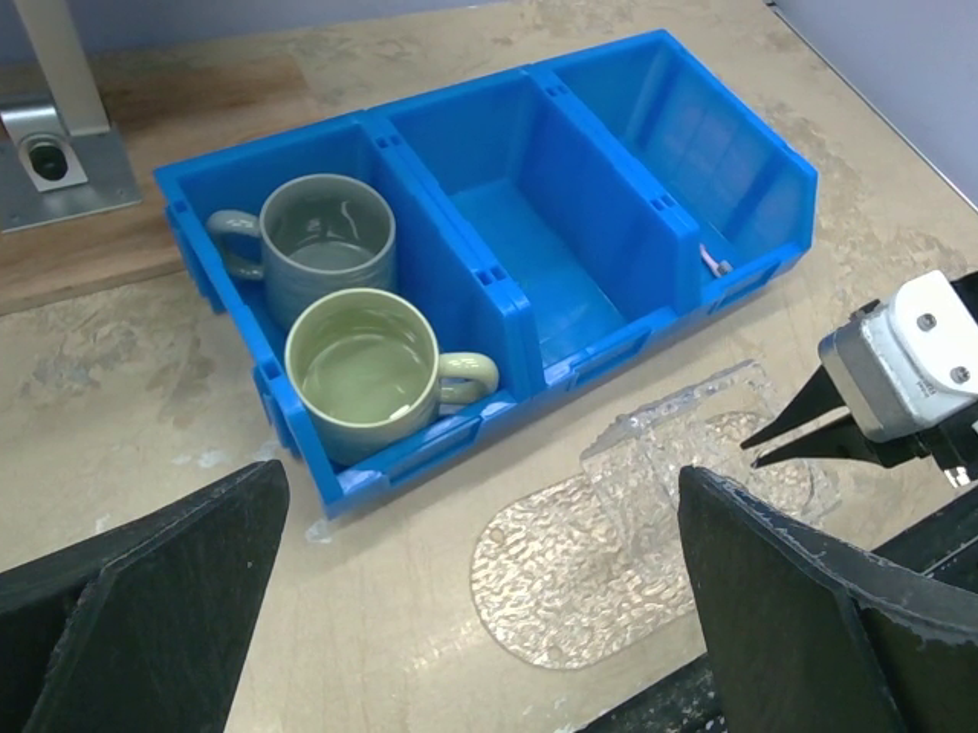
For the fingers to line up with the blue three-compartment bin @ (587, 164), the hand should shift 0.066 m right.
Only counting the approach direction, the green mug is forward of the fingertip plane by 0.228 m.
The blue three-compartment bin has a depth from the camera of 0.522 m.
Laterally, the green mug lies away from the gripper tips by 0.094 m left.
